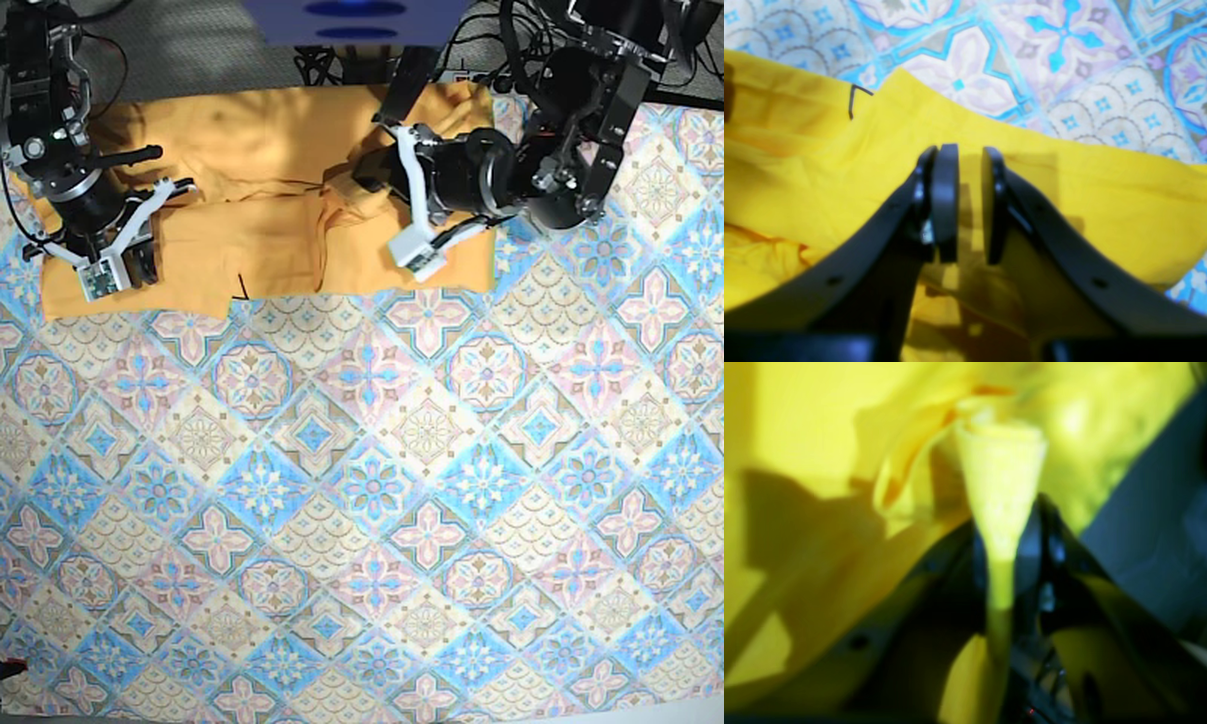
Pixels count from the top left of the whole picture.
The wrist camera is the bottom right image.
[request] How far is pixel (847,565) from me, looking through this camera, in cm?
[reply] 14.4 centimetres
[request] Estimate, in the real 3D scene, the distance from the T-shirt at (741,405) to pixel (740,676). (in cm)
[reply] 9.7 centimetres
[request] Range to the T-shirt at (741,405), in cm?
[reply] 12.0 centimetres
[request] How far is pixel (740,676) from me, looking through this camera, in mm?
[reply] 137 millimetres
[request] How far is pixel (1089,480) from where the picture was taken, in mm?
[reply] 206 millimetres
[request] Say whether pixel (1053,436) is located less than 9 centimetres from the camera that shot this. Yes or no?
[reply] no
